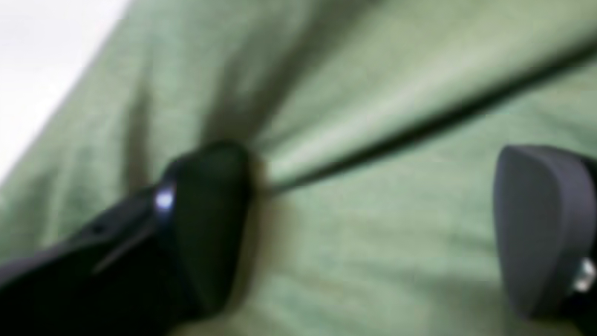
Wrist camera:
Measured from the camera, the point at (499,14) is 0.105m away.
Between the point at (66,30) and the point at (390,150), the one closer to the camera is the point at (390,150).
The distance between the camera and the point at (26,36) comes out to 0.167m.
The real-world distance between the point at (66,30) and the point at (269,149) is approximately 0.097m.
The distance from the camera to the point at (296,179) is 0.112m.
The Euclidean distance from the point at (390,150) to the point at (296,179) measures 0.027m.
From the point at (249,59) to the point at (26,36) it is 0.099m.
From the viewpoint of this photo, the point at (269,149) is 0.116m away.
